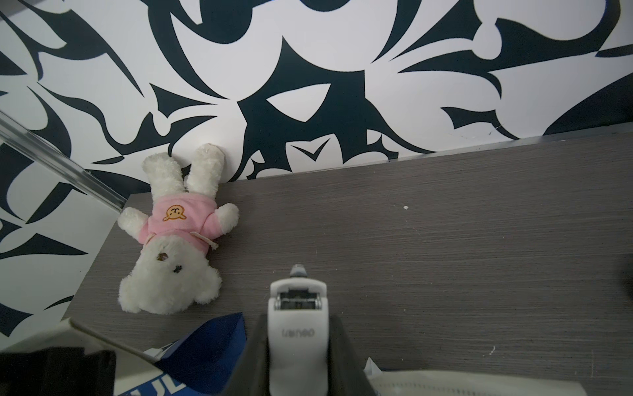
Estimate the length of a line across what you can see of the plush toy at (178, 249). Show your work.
Actual size ≈ 28.9 cm
Edges: (177, 163), (179, 310)
Apparent size = √((179 − 177)² + (310 − 163)²) = 147 px
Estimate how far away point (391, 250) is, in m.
0.370
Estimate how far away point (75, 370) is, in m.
0.107
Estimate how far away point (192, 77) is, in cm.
37.8
